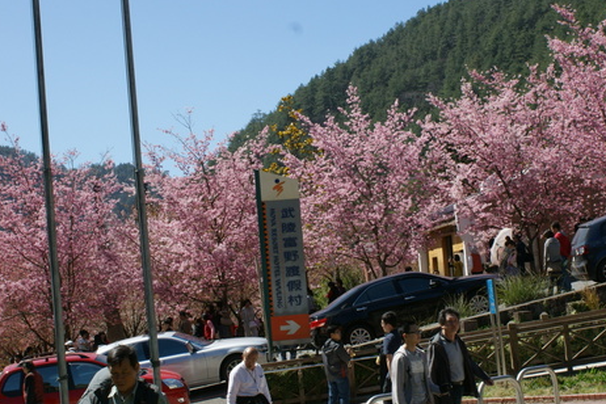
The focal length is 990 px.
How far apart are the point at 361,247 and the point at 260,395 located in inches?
845

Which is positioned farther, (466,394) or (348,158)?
(348,158)

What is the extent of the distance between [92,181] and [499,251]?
15770 millimetres

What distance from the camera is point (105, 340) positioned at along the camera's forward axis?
31181 mm

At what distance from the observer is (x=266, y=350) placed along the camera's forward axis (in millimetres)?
22073

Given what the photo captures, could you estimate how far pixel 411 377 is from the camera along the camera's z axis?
967 cm

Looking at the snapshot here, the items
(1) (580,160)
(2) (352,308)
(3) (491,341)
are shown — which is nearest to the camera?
(3) (491,341)

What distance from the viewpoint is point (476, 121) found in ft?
111

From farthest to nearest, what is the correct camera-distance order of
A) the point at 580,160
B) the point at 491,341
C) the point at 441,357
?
the point at 580,160 > the point at 491,341 > the point at 441,357

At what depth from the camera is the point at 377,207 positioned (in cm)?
3314

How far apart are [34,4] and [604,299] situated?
558 inches

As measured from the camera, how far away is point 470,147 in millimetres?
33478

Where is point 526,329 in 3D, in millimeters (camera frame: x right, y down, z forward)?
(4235, 2422, 18500)

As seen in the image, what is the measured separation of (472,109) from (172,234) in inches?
447

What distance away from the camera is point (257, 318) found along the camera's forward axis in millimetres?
34311

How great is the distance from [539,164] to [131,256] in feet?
49.2

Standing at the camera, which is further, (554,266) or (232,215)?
(232,215)

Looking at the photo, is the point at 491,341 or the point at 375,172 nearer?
the point at 491,341

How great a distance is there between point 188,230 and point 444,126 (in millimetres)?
9682

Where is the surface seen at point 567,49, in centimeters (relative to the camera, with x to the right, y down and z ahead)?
(915, -530, 3396)

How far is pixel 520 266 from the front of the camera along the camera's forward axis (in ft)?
88.5

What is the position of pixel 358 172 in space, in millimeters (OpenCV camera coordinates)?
(1973, -1044, 34913)

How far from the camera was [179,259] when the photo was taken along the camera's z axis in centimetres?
3423
